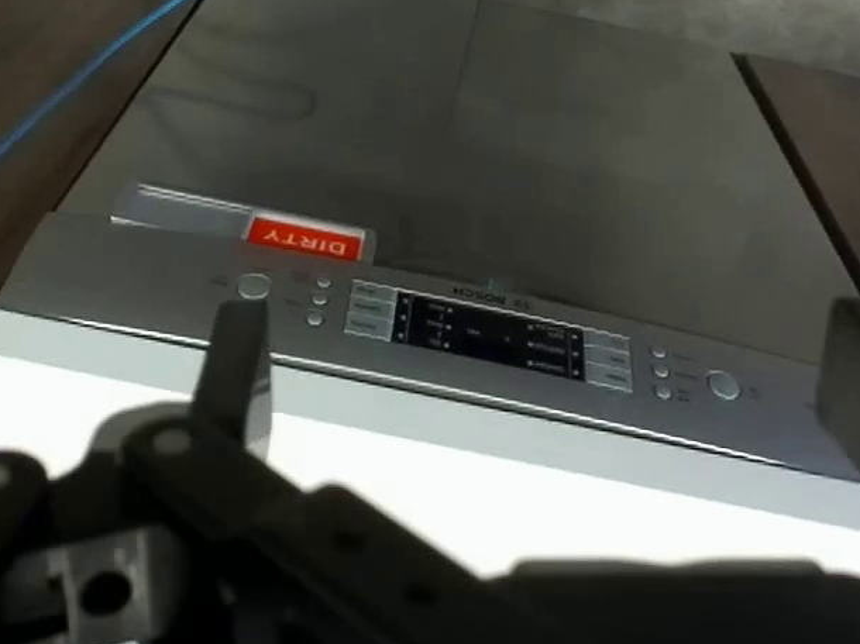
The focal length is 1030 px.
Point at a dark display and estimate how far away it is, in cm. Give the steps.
Location: (516, 341)
Opposite edges: (394, 315), (582, 355)
Size in the image = sqrt((582 - 394)^2 + (355 - 315)^2) = 192 px
Physical size ≈ 11.8 cm
Depth = focal length * physical size / size in the image = 1030 * 11.8 / 192 = 63.3 cm
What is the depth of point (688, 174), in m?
0.887
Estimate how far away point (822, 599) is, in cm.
9.3
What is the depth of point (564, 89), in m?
1.014
